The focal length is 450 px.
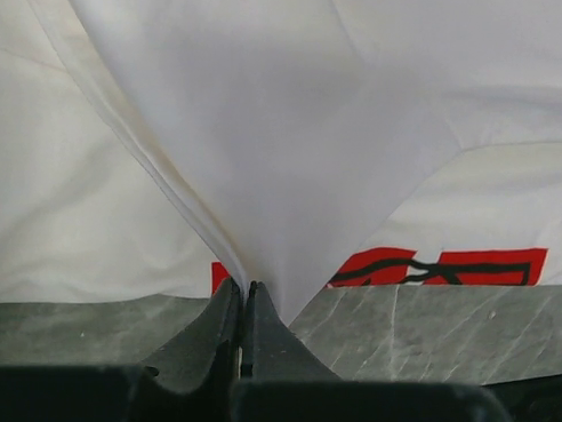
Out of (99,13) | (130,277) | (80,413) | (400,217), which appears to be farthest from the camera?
(400,217)

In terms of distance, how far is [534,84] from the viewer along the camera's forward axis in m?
0.275

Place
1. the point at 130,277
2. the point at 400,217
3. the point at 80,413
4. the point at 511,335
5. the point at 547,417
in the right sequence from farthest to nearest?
1. the point at 547,417
2. the point at 511,335
3. the point at 400,217
4. the point at 130,277
5. the point at 80,413

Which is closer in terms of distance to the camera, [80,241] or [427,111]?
[80,241]

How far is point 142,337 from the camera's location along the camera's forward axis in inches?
10.32

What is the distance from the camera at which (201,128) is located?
219 millimetres

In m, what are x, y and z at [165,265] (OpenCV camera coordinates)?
(-0.066, 0.031, 0.250)

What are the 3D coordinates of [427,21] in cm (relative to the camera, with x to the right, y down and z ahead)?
(7.9, -10.1, 24.7)

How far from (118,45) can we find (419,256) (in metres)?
0.220

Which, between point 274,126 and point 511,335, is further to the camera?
point 511,335

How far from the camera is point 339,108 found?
9.73 inches

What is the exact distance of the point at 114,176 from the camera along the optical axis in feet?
0.736

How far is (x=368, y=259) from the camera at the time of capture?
28.8cm

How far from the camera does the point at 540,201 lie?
0.321 metres

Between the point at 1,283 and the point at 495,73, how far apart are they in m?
0.296

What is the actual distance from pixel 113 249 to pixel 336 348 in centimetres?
16.8

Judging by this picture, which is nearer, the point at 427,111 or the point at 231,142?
the point at 231,142

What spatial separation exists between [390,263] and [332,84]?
124 mm

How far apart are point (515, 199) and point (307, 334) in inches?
6.73

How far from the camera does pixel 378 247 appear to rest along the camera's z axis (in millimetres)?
287

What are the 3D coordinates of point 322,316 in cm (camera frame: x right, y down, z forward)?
(2.8, 7.1, 29.9)

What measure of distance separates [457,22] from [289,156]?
11.8 centimetres

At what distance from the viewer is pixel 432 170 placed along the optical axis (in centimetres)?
27.9
